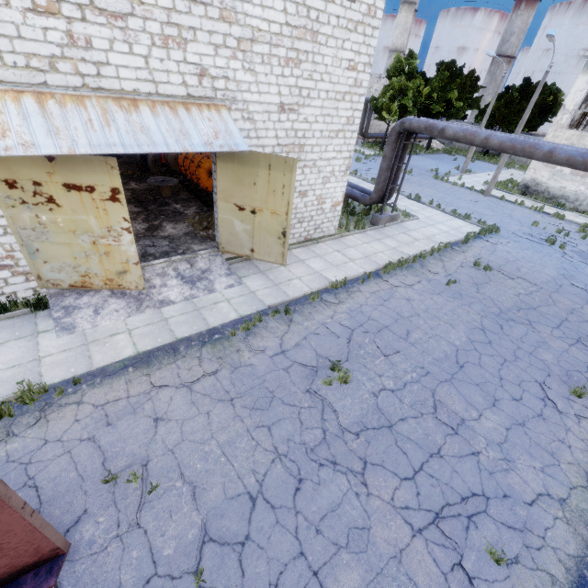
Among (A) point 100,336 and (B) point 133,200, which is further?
(B) point 133,200

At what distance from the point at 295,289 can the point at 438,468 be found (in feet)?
21.9

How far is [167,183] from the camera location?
49.9 feet

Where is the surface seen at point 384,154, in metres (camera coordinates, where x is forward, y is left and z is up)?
(15.02, -4.62, 7.11)

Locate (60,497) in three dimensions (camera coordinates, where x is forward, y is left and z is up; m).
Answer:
(4.98, 3.96, -3.45)

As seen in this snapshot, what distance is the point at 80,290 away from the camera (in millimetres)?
8938

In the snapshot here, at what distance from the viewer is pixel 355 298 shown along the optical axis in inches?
425

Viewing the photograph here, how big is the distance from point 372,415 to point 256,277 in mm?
6402

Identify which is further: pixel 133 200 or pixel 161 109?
pixel 133 200

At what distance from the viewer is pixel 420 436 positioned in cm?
668

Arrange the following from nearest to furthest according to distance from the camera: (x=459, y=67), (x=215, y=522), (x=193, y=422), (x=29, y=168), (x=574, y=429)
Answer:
(x=215, y=522), (x=193, y=422), (x=29, y=168), (x=574, y=429), (x=459, y=67)

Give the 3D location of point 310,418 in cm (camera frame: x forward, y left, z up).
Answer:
(674, -37, -285)

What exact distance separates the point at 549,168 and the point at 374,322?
26.5 meters

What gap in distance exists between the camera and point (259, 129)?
9.98 meters

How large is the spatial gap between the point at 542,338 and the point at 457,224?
10379mm

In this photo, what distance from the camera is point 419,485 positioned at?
584cm

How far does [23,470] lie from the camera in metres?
5.29

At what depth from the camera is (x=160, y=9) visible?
7.02 meters

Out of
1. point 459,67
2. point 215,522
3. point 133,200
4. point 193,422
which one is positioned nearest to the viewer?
point 215,522

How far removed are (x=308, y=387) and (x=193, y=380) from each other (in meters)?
2.82

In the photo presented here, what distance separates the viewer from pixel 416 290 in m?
11.7

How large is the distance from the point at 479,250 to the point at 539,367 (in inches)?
332

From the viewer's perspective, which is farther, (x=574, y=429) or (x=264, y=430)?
(x=574, y=429)
